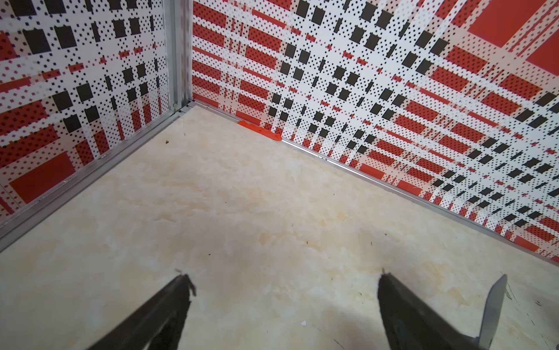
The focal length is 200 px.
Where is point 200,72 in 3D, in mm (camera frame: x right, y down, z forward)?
(-185, -227, 469)

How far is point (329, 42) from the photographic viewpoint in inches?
14.99

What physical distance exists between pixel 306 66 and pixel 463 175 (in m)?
0.470

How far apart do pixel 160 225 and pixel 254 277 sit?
0.142 meters

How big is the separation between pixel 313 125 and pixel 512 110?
1.287ft

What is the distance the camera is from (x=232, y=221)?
30.4cm

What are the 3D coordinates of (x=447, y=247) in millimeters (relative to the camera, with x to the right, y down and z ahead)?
(360, 144, 417)

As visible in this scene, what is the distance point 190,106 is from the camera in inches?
19.38

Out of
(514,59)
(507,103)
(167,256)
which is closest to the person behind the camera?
(167,256)

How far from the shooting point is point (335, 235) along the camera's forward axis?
345mm

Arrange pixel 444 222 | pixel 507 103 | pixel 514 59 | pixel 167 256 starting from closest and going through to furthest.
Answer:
1. pixel 167 256
2. pixel 514 59
3. pixel 507 103
4. pixel 444 222

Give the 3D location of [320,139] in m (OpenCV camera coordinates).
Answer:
(0.110, -0.088, 0.523)

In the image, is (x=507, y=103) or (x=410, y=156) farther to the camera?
(x=410, y=156)

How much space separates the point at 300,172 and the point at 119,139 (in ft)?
1.191

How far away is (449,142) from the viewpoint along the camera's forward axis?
45.2 centimetres

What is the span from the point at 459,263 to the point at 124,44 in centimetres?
71.8

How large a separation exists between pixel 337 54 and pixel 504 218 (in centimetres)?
62.3

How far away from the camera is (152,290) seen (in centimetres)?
22.1

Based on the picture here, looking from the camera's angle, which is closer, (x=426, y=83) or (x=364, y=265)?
(x=364, y=265)

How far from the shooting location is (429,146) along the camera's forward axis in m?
0.470

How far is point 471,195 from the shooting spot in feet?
1.721

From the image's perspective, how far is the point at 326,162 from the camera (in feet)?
1.689

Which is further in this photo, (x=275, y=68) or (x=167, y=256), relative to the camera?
(x=275, y=68)
